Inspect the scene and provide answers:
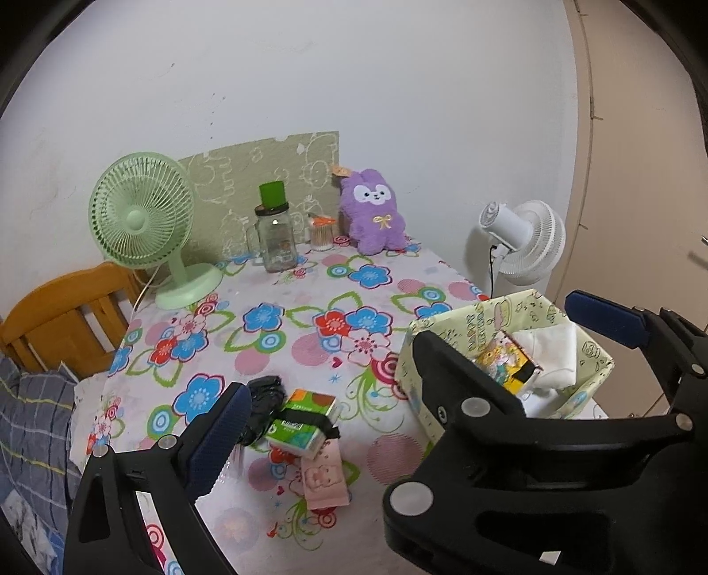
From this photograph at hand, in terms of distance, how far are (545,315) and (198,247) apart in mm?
728

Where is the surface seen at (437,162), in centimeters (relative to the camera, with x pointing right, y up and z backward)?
(23.4, 42.3, -68.2)

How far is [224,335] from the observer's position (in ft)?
1.322

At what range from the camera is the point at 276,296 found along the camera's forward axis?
48.9cm

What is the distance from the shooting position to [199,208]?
1.790ft

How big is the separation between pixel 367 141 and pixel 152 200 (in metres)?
0.513

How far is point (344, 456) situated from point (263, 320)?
0.871 feet

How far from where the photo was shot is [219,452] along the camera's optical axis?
0.078 m

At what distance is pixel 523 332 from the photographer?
29.1cm

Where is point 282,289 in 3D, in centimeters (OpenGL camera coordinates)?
(-14.2, 3.7, -50.7)

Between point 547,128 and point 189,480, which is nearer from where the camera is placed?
point 189,480

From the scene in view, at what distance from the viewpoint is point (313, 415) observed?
0.257 meters

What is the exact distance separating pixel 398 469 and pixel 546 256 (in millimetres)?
696

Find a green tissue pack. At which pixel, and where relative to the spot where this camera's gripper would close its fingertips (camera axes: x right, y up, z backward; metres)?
(305, 428), offset (-0.049, -0.081, -0.113)

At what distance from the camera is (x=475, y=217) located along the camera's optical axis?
2.730ft

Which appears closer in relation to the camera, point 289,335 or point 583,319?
point 583,319

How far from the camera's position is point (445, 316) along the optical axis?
26.6 cm

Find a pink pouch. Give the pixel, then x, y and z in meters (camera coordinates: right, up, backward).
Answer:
[323, 480], at (-0.031, -0.159, -0.216)
